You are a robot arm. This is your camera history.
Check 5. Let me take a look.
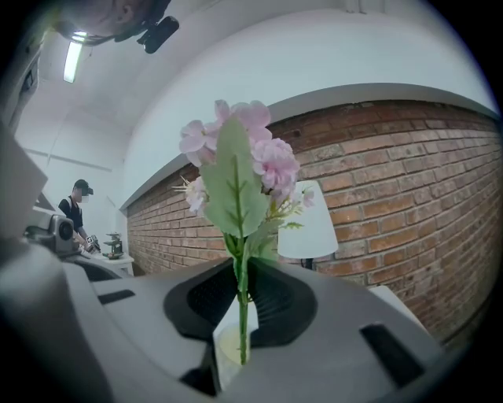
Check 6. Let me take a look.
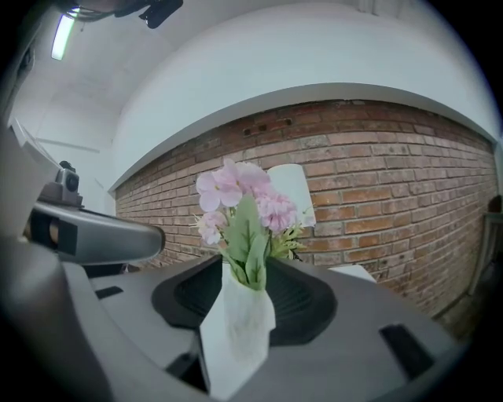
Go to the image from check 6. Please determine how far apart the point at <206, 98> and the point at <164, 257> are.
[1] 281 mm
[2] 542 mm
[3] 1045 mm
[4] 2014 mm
3
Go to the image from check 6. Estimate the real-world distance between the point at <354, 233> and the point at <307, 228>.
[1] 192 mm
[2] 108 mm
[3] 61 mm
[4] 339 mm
1
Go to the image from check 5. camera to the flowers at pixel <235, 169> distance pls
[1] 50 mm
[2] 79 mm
2
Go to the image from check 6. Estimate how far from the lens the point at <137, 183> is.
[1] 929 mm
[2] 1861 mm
1
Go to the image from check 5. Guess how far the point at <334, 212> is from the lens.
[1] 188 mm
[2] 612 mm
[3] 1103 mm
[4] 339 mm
4
